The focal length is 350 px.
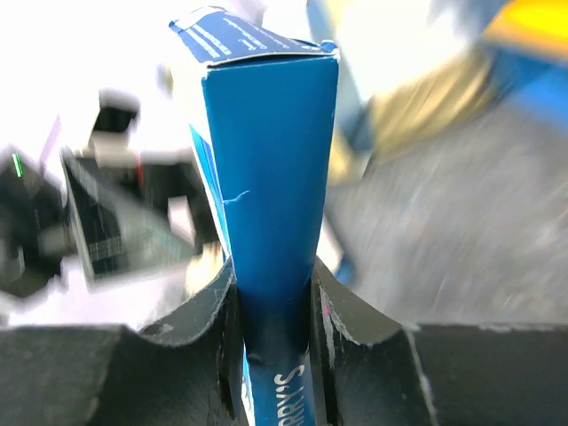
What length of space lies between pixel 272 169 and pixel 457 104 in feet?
1.81

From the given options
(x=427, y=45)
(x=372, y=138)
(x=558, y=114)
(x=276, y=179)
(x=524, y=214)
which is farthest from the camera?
(x=372, y=138)

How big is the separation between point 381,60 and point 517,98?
21.3 cm

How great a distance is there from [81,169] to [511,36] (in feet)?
1.59

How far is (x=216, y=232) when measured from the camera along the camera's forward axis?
337mm

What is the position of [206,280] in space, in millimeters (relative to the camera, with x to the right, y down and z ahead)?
(-156, 138, 714)

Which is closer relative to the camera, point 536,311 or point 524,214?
point 536,311

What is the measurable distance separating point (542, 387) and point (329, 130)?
0.07m

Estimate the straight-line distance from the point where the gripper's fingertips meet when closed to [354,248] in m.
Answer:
0.44

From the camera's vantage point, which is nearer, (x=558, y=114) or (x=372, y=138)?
(x=558, y=114)

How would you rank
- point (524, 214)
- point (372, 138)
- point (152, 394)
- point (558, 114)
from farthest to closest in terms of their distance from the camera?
1. point (372, 138)
2. point (558, 114)
3. point (524, 214)
4. point (152, 394)

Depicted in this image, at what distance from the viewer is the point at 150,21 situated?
76.2 centimetres

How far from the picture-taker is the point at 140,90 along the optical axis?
2.525 ft

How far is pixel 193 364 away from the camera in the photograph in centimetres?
5.0

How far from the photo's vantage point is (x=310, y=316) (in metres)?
0.12

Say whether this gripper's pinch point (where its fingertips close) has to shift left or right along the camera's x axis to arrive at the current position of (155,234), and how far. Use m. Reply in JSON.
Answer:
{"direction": "left", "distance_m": 0.086}

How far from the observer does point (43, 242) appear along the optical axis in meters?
0.32

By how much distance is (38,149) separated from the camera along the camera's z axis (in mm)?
671

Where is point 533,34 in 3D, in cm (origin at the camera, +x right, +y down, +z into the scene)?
(28.4, -20.3, 38.9)

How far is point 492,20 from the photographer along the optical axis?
1.453 ft

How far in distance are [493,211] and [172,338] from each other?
0.49m

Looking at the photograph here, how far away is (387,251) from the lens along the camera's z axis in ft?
1.73

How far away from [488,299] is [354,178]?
0.30 metres

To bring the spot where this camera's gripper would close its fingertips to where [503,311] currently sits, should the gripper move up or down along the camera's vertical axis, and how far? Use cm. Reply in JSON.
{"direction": "down", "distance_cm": 8.8}

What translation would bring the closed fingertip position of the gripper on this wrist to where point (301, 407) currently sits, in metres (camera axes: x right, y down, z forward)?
(0.010, 0.065, 0.003)

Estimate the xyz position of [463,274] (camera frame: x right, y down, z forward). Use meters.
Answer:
(0.228, 0.077, 0.434)

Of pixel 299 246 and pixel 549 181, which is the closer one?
pixel 299 246
